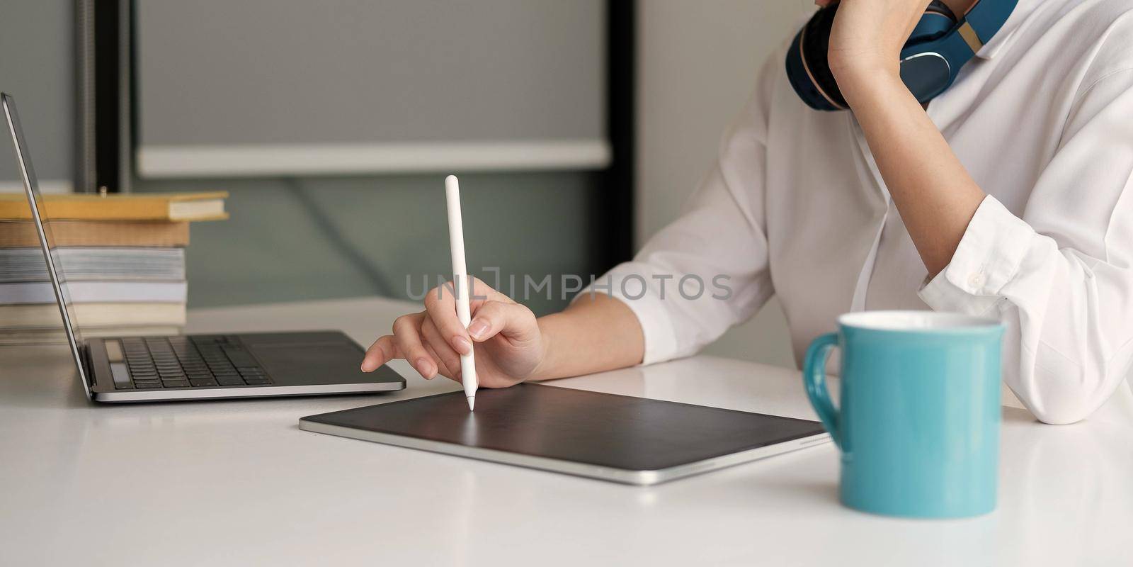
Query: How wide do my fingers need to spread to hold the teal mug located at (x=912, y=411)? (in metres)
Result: roughly 0.091m
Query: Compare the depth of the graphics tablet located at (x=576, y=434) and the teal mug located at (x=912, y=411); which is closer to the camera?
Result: Closer: the teal mug
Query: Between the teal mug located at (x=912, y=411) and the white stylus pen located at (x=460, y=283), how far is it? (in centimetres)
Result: It comes to 36.2cm.
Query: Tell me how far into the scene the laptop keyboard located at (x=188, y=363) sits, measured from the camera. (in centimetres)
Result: Approximately 136.3cm.
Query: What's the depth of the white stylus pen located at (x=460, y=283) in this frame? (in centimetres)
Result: I'd say 114.5cm.
